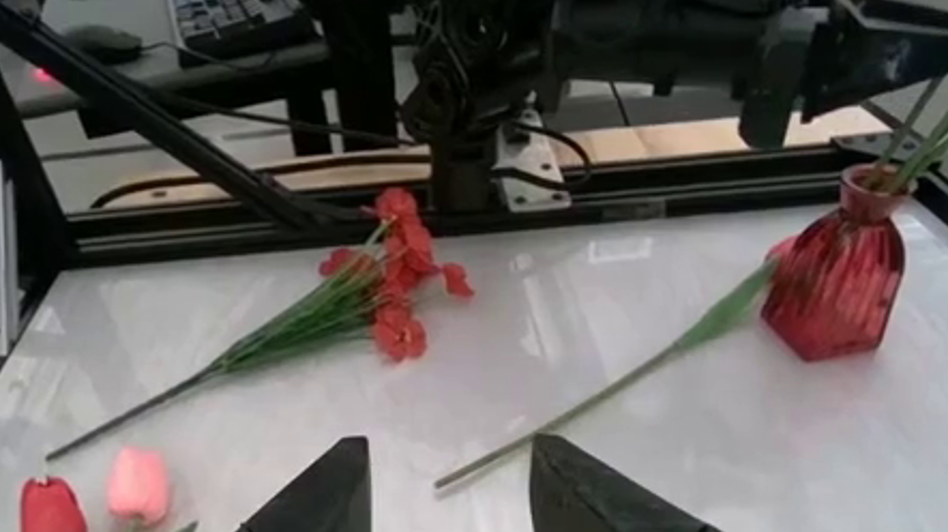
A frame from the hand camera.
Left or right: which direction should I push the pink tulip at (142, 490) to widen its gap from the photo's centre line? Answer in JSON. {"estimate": "left"}
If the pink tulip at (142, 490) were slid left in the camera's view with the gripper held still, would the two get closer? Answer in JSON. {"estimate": "no"}
